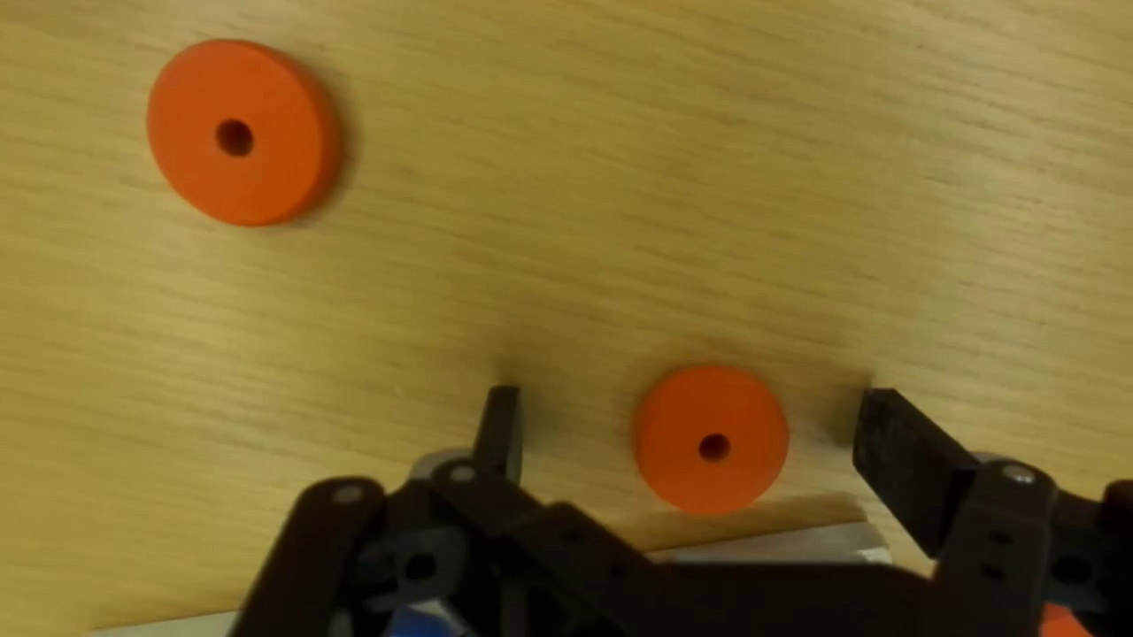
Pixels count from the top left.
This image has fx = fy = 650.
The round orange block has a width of 1.5 in.
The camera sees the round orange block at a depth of 6.1 in.
